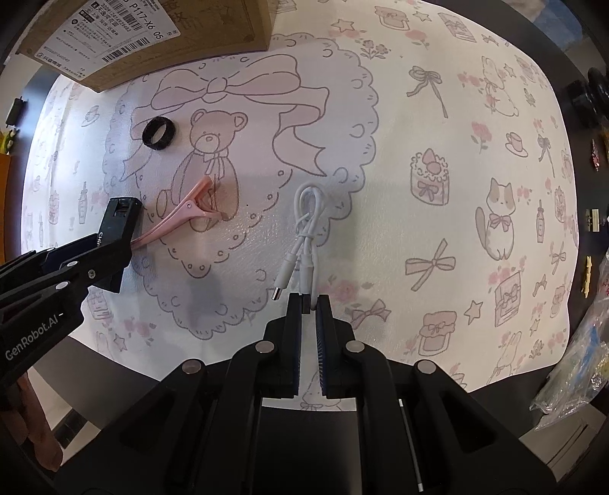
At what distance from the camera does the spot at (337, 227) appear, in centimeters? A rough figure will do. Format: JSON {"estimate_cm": 13}
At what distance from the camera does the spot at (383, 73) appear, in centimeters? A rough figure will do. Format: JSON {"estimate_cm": 12}
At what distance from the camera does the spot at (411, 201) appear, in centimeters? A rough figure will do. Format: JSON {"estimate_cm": 13}
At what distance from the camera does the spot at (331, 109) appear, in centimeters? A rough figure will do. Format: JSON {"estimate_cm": 13}
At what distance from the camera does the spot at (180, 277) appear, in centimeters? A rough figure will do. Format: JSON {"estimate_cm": 14}
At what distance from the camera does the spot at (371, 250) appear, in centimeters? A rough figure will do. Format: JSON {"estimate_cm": 13}
